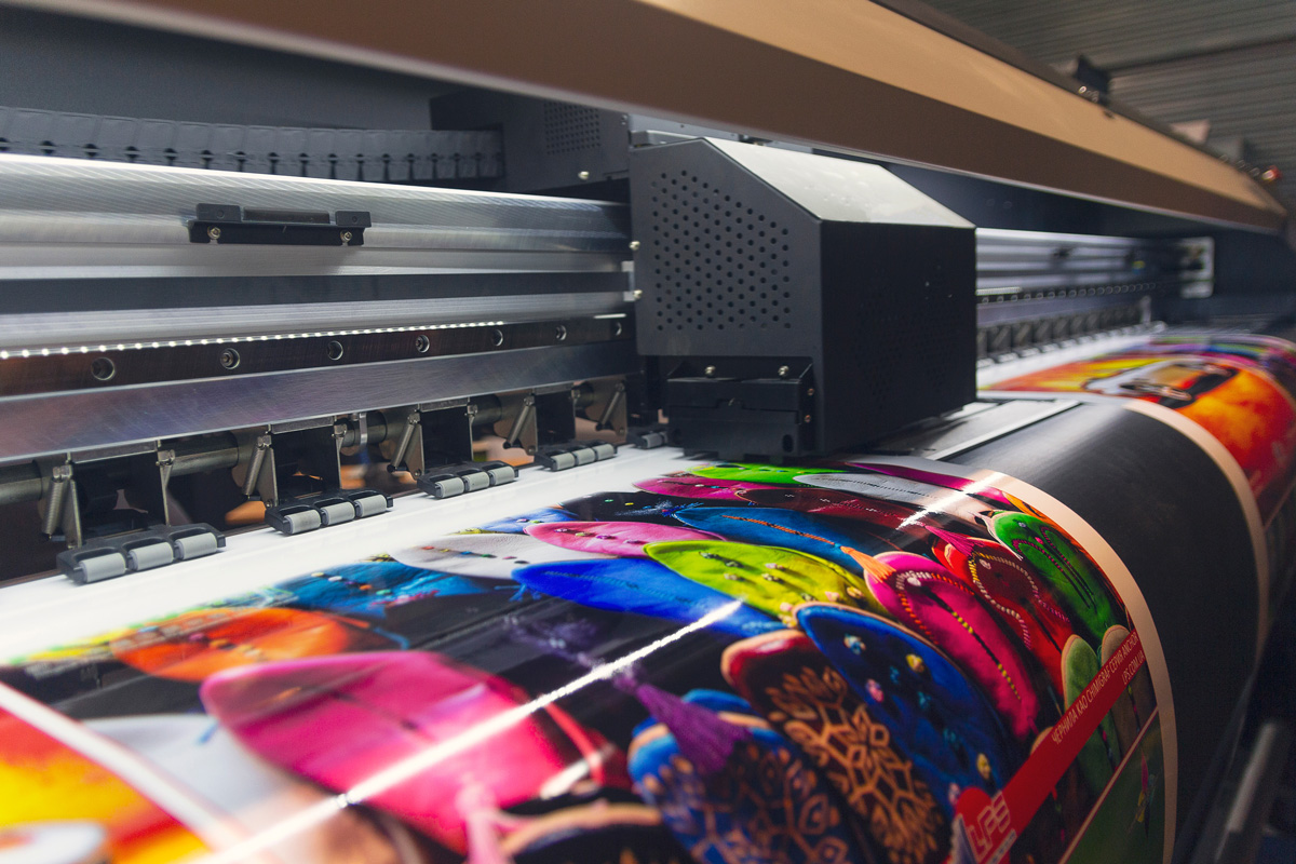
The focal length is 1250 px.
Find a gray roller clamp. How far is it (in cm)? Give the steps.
Location: (138, 552)
Opposite edges: (58, 567), (223, 535)
Size in pixels = √((223 − 58)² + (567 − 535)²) = 168 px
Actual size ≈ 7.5 cm
Distance = focal length × actual size ÷ size in pixels = 1250 × 7.5 ÷ 168 = 55.8 cm
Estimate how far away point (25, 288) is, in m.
0.55
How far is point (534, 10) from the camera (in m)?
0.41
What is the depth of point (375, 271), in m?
0.68
